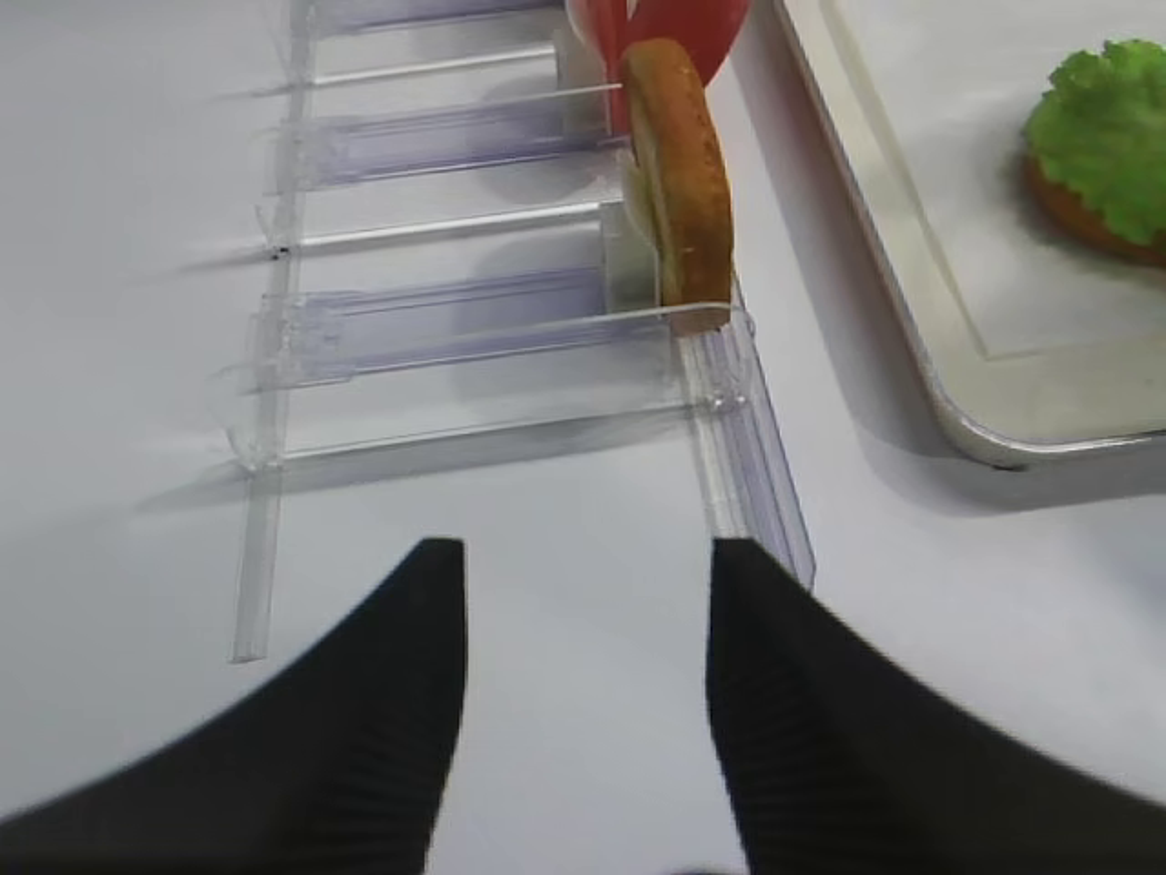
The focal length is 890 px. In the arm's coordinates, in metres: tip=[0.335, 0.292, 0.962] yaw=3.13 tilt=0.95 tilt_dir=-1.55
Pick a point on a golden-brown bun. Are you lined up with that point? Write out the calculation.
Golden-brown bun: at (1077, 203)
Going straight down, the gripper lands at: (607, 799)
Offset right in the image ~ 0.167 m
Offset up in the image ~ 0.182 m
Image right, in the arm's axes = (cos(yaw), sin(yaw)) = (cos(3.13), sin(3.13)) = (-1.000, 0.012)
Image up, in the arm's axes = (-sin(yaw), cos(yaw)) = (-0.012, -1.000)
Move = offset right * image right + offset up * image up = 0.167 * (-1.000, 0.012) + 0.182 * (-0.012, -1.000) = (-0.169, -0.180) m
Target = tip + move = (0.335, 0.292) + (-0.169, -0.180) = (0.166, 0.112) m
Length of the move = sqrt((-0.169)**2 + (-0.180)**2) = 0.247 m
Lined up (within 0.02 m)? 0.247 >= 0.02, so no
